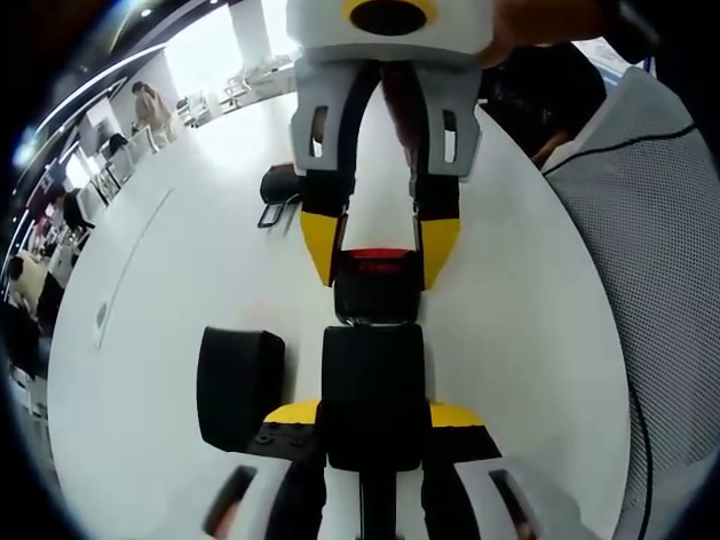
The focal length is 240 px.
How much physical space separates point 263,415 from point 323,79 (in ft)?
0.561

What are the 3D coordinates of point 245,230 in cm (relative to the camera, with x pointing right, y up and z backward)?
(-10.8, 3.8, -20.8)

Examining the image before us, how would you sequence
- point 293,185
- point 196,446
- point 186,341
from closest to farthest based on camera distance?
1. point 196,446
2. point 186,341
3. point 293,185

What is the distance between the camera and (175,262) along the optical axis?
20.2 cm

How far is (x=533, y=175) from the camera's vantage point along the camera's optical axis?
22.1 centimetres

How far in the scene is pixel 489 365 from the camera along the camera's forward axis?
0.395 ft

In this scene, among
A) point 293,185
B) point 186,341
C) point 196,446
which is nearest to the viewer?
point 196,446

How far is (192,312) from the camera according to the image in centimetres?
16.4

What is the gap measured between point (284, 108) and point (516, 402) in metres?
0.633

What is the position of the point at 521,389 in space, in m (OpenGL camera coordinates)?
(0.097, -0.070, -0.108)

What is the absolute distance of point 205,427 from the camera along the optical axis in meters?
0.091

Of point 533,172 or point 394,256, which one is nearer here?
point 394,256

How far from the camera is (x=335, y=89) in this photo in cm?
9.3

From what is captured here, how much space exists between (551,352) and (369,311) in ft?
0.412

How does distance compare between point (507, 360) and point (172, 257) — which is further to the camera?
point (172, 257)

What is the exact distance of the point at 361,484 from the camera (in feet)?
0.245

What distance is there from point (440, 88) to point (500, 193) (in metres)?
0.156

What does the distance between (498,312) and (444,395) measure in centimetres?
6.5

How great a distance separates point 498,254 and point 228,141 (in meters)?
0.494

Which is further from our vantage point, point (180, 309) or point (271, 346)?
point (180, 309)

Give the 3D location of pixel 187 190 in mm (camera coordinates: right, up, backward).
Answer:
(-270, 128, -292)

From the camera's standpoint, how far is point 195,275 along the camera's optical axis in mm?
187

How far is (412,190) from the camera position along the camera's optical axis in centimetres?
12.2
